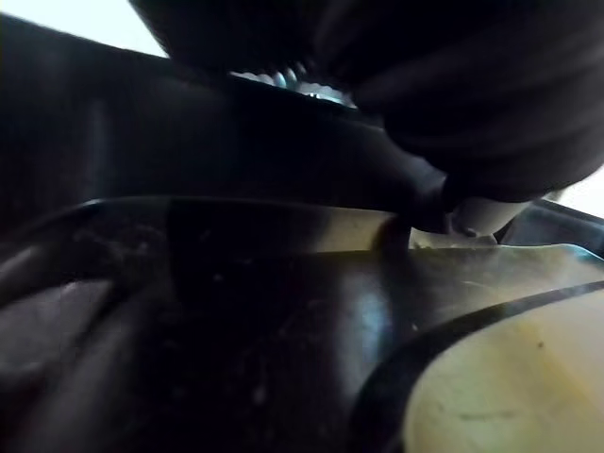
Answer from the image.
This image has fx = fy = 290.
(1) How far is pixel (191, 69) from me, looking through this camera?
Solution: 93 millimetres
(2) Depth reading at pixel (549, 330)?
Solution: 103 millimetres
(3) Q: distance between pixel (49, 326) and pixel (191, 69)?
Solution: 82 millimetres
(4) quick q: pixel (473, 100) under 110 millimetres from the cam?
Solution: yes
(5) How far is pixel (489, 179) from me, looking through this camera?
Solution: 82 millimetres
